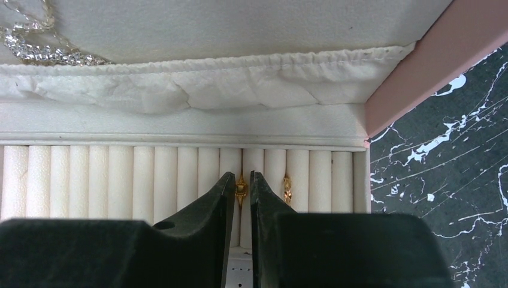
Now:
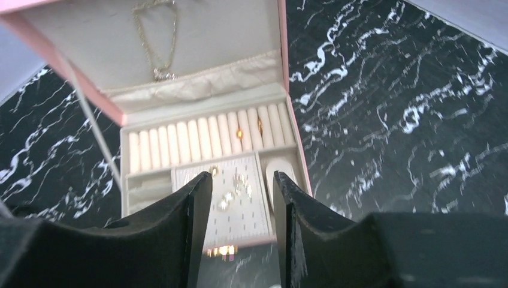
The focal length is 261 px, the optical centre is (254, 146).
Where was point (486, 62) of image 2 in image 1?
out of view
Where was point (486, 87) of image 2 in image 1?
out of view
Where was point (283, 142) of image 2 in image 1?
hidden
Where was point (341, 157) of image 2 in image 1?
hidden
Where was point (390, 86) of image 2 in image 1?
out of view
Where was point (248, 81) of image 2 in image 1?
[286, 98]
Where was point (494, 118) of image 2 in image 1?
out of view
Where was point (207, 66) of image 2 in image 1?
[180, 48]
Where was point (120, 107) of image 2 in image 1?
out of view
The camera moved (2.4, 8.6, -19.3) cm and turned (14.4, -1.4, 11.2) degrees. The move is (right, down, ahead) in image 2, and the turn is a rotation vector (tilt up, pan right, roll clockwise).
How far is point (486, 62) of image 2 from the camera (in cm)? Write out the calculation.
Match in image 1: out of view, so can't triangulate
Estimated depth ≈ 39.7 cm
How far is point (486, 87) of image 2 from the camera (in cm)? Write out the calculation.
Match in image 1: out of view, so can't triangulate
Estimated depth ≈ 38.6 cm
